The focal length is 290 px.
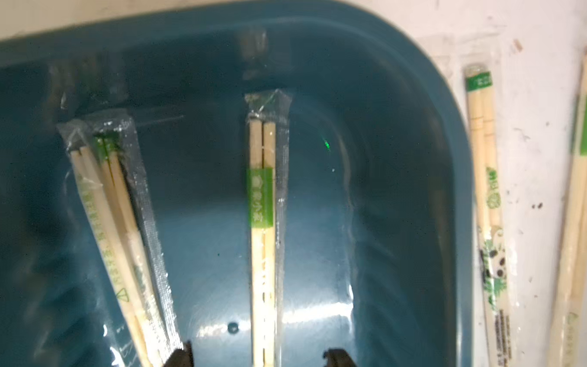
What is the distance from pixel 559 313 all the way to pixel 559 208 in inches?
2.32

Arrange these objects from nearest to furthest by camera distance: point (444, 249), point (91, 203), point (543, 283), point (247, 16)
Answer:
1. point (247, 16)
2. point (444, 249)
3. point (91, 203)
4. point (543, 283)

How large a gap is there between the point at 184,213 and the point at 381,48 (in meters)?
0.11

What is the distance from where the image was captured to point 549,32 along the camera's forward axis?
0.15 metres

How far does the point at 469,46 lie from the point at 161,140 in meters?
0.15

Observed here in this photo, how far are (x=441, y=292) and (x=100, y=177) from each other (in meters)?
0.14

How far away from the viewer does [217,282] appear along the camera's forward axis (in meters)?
0.14

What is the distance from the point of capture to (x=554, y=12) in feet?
0.49

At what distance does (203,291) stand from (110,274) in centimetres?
4.5

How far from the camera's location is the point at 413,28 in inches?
5.57

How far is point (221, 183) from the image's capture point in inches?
5.40

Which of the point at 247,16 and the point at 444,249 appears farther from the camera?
the point at 444,249

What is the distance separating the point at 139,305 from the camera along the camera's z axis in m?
0.13

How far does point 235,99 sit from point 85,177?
0.07m

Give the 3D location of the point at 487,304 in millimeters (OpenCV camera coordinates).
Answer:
(107, 64, 173)

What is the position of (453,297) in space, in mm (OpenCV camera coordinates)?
(49, 33, 95)

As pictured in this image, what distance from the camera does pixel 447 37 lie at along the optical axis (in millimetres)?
145

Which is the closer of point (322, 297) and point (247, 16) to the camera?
point (247, 16)

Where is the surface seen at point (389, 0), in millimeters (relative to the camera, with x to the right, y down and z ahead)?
(41, -76, 138)

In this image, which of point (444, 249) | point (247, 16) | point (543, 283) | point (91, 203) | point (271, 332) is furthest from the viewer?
point (543, 283)

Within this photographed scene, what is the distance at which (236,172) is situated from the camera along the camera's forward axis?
137 mm

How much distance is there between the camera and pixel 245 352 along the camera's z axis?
15.4cm

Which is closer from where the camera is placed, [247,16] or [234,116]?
[247,16]
